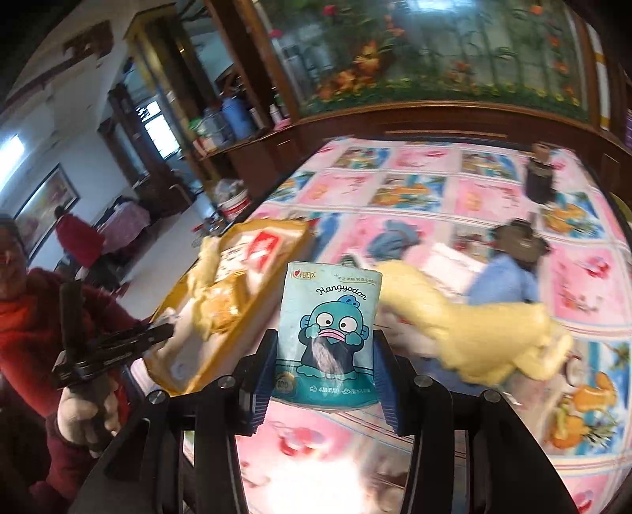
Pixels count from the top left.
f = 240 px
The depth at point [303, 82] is 3.9 feet.
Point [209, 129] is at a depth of 4.8 feet.
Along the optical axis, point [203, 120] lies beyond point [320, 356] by 4.3 feet.
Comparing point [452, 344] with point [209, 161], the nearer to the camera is point [452, 344].
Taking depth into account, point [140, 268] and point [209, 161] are 6.0 feet apart.
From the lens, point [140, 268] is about 8.4 feet away.
